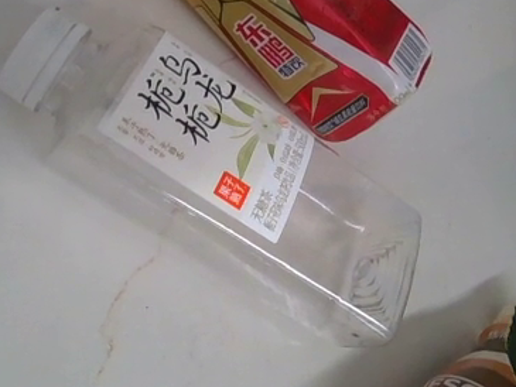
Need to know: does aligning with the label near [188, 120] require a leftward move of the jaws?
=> yes
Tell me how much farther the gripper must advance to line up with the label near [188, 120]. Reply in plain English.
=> Along where the gripper points, the separation between its tips and the label near [188, 120] is 0.124 meters.
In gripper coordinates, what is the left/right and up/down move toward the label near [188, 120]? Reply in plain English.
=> To center the label near [188, 120] on the tool axis, the gripper moves 0.016 meters to the left and 0.024 meters down.
